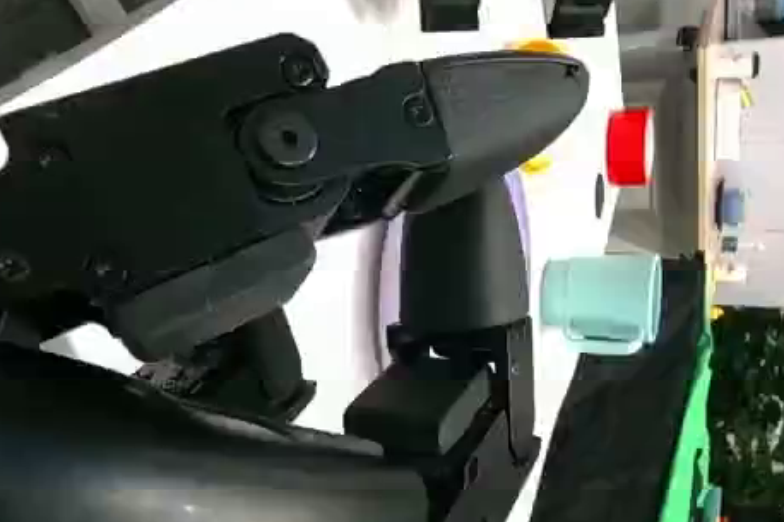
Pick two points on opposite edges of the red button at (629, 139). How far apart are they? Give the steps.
Actual size ≈ 9.6 cm
Opposite edges: (629, 108), (629, 187)
Apparent size = 187 − 108 = 79 px
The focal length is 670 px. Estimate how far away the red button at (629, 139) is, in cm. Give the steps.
Depth = focal length × actual size ÷ apparent size = 670 × 9.6 ÷ 79 = 81.4 cm
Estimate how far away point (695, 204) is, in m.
2.091
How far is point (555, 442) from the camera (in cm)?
103.3
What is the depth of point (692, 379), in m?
1.072
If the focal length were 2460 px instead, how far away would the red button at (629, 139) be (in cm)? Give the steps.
Depth = focal length × actual size ÷ apparent size = 2460 × 9.6 ÷ 79 = 298.9 cm
